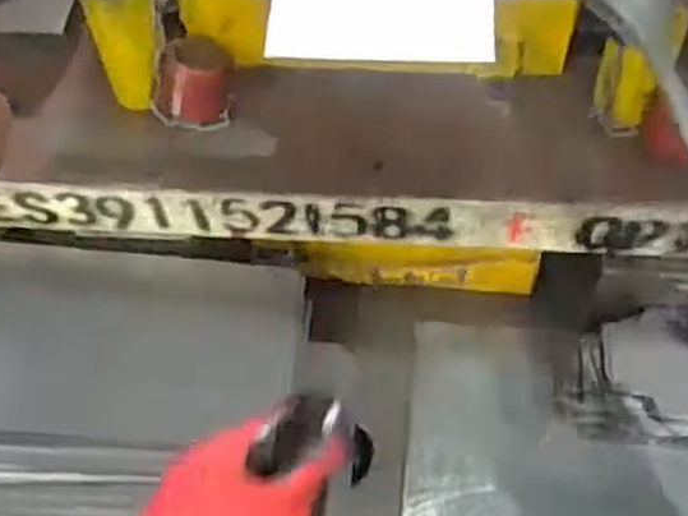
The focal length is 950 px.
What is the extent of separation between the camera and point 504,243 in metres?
0.577

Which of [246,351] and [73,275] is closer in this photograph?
[73,275]

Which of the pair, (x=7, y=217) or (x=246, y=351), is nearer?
(x=7, y=217)

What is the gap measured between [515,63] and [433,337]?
7.44 inches

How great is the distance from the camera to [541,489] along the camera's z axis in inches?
22.99

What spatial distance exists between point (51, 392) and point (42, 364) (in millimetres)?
21

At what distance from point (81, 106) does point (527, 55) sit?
284mm

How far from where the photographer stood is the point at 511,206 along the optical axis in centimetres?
54.8

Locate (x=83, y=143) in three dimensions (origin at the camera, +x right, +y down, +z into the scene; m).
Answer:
(-0.159, -0.070, 0.578)

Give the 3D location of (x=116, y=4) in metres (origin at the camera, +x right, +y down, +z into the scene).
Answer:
(-0.128, -0.142, 0.526)

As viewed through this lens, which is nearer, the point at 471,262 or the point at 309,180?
the point at 309,180

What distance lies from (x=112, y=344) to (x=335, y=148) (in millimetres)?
230

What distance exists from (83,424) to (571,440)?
12.98 inches

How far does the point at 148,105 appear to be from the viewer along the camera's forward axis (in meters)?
0.586

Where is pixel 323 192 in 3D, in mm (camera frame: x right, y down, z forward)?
(-12, -39, 561)

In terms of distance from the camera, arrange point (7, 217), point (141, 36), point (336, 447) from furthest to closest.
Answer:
point (7, 217)
point (141, 36)
point (336, 447)

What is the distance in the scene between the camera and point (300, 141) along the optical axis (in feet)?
1.873

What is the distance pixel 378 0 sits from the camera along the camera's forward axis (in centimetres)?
52.3

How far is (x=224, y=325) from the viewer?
2.326 feet

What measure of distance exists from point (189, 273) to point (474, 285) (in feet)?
0.677

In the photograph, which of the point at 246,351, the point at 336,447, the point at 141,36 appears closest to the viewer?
the point at 336,447

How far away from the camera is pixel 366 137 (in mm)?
563

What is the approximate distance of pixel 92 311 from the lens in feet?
2.177
